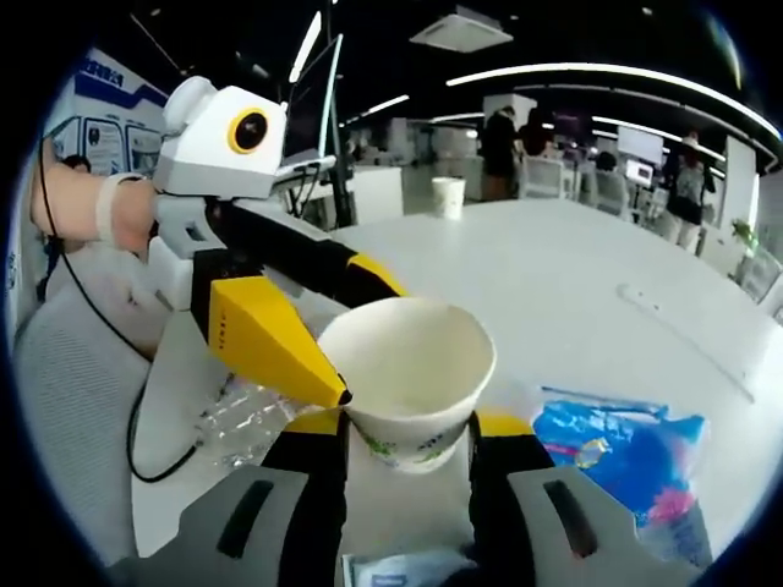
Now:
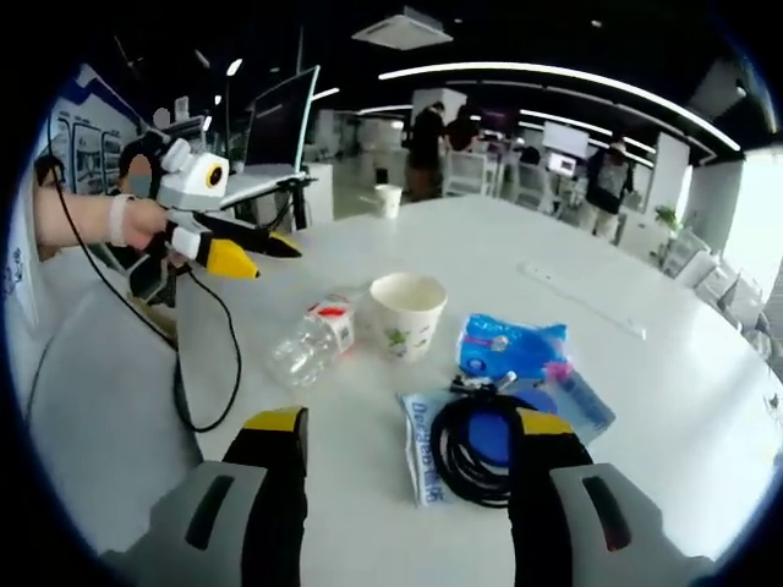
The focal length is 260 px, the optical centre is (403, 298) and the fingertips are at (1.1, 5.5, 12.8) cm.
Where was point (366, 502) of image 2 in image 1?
out of view
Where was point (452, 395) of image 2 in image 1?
[463, 564]
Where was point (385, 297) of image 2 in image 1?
[366, 353]
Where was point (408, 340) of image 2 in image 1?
[396, 454]
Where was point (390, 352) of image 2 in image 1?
[375, 458]
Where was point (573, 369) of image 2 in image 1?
[693, 504]
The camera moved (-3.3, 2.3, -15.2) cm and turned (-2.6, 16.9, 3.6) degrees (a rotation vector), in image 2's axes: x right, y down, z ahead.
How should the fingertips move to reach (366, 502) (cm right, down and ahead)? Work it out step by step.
Match in image 1: out of view, so can't triangulate
Estimated depth ≈ 15.3 cm
Right of the camera ≈ -2.9 cm
Down from the camera ≈ 15.7 cm
From the fingertips = (right, down, depth) − fingertips = (-2.9, 15.7, 15.3) − (1.1, 5.5, 12.8) = (-4.0, 10.2, 2.5) cm
Would the fingertips close on that exact spot? no
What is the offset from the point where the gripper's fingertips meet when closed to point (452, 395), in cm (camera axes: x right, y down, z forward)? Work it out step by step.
Match in image 1: (463, 564)
Lens distortion: too large to triangulate
Estimated depth ≈ 23.0 cm
Right of the camera ≈ 4.6 cm
Down from the camera ≈ 9.2 cm
From the fingertips = (right, down, depth) − fingertips = (4.6, 9.2, 23.0) − (1.1, 5.5, 12.8) = (3.5, 3.7, 10.2) cm
Would the fingertips close on that exact spot? no
